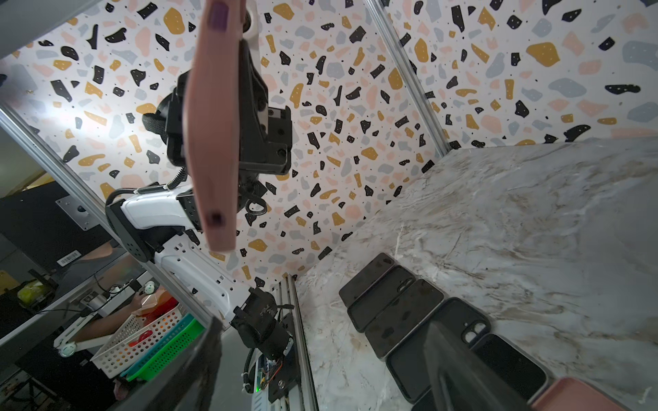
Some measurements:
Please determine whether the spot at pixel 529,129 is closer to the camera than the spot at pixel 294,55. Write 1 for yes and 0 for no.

1

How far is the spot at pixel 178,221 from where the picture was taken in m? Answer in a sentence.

The camera is 0.350 m from the spot at pixel 178,221.

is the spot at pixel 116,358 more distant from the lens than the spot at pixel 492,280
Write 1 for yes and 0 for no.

1

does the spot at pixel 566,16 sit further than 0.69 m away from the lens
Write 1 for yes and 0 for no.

0

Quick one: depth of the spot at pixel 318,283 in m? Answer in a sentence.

The spot at pixel 318,283 sits about 0.671 m away.

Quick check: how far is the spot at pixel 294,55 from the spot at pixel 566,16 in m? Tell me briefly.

Just about 0.646 m.

